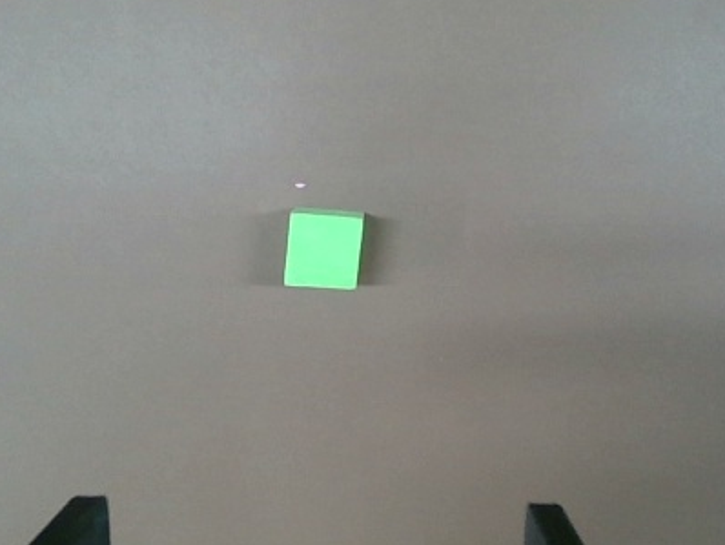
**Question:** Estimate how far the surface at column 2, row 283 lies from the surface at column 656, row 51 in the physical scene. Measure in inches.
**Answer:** Approximately 24.3 inches.

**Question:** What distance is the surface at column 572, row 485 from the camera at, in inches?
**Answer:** Approximately 26.4 inches.

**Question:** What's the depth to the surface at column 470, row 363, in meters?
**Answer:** Approximately 0.652 meters.

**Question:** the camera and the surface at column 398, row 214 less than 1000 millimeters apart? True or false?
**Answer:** True.

